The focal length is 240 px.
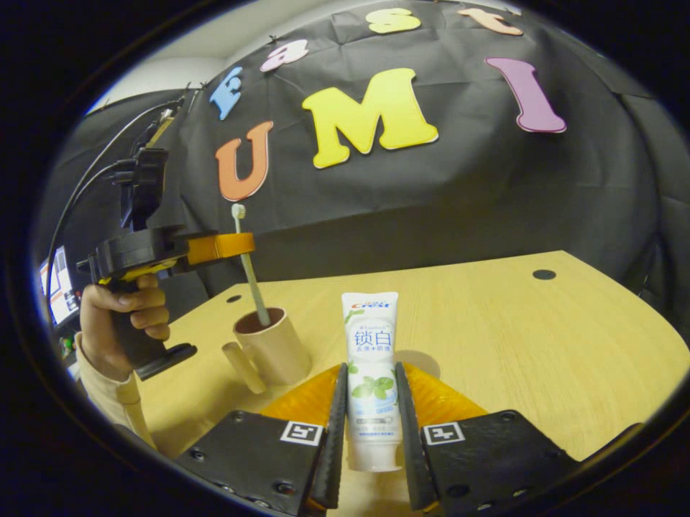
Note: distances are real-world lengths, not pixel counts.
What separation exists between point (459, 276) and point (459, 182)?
0.26 metres

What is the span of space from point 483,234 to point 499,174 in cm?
17.8

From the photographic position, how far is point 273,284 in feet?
2.53

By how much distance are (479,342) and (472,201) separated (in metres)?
0.39

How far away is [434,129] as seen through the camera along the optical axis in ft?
1.49

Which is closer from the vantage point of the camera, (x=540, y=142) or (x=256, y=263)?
(x=540, y=142)

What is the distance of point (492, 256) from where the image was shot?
0.51 metres

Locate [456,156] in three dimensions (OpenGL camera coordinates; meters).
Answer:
(0.254, 0.279, -0.451)

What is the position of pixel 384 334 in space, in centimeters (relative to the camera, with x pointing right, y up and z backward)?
(2.3, -5.4, -13.5)

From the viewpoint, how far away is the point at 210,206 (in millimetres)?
882

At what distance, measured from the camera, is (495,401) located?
0.15 m

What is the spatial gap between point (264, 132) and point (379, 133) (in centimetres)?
44.1

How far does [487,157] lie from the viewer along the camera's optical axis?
41.2 cm

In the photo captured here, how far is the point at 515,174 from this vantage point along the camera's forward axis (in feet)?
1.30

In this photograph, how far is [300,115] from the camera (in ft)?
2.00

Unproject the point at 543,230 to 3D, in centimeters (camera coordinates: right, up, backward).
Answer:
(48.8, 8.7, -41.5)

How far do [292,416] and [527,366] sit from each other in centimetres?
25.1

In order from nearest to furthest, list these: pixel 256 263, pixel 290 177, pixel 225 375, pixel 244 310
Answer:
pixel 225 375 → pixel 244 310 → pixel 290 177 → pixel 256 263

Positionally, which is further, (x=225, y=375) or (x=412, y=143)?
(x=412, y=143)

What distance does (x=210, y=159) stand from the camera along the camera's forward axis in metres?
0.83

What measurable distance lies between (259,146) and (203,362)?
30.43 inches

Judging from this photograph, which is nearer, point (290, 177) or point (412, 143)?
point (412, 143)

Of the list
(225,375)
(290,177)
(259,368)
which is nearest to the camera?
(259,368)
